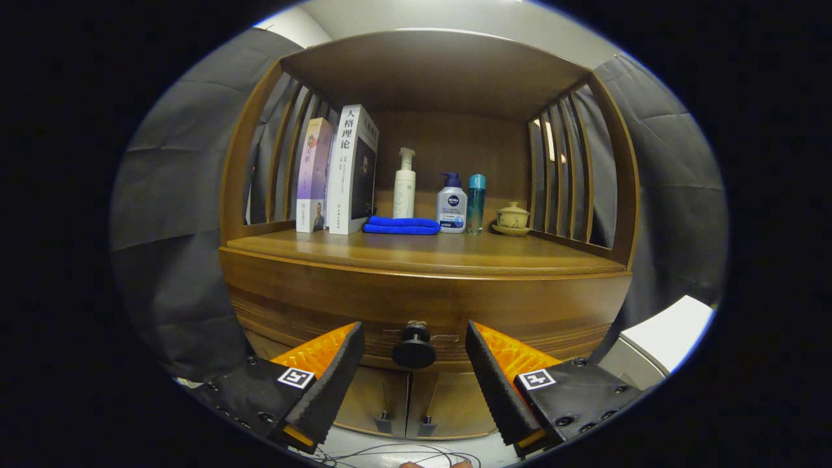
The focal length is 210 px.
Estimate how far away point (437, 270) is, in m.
0.19
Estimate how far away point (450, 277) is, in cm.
18.1
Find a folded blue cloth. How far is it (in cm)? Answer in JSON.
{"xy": [402, 223], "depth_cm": 37.2}
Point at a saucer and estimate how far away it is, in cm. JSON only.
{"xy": [511, 231], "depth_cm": 42.5}
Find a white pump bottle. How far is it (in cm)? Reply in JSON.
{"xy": [403, 185], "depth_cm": 42.2}
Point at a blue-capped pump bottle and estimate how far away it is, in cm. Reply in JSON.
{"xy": [452, 205], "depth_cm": 41.2}
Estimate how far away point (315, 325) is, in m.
0.20
